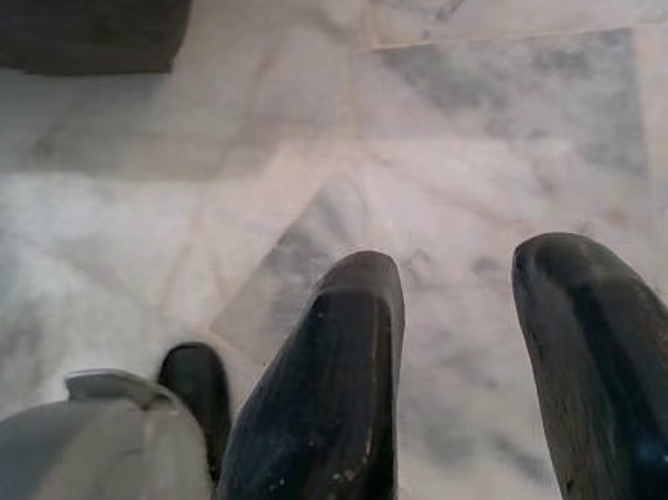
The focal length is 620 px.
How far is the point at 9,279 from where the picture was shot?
24.32 inches

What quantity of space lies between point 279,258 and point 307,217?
51 mm

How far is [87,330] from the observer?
623mm

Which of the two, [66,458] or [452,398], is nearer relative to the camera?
[66,458]

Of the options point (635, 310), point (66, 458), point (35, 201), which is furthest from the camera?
point (35, 201)

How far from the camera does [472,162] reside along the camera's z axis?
2.102ft

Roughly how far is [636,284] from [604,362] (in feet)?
0.052

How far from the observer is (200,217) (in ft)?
2.058

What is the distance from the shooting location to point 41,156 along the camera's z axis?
2.028 feet

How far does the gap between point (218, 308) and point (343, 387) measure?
580 mm

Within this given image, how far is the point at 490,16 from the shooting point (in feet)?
2.094

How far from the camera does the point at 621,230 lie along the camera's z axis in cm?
64.6

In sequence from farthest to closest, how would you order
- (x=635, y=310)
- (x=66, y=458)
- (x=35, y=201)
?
(x=35, y=201) > (x=66, y=458) > (x=635, y=310)

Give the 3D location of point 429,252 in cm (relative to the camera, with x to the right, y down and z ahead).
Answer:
(10.0, 0.2, 63.9)

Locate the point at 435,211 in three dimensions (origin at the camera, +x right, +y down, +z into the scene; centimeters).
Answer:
(10.7, -4.1, 64.0)

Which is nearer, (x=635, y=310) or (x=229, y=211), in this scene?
(x=635, y=310)

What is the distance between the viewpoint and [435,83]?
0.638 metres

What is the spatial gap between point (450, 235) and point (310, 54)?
9.43 inches

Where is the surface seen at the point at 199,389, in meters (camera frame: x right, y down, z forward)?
(-0.136, 0.141, 0.627)

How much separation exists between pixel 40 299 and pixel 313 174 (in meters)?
0.299

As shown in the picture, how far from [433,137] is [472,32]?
0.120m

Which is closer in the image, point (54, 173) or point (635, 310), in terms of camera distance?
point (635, 310)

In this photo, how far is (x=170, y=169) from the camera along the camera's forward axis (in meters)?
0.625
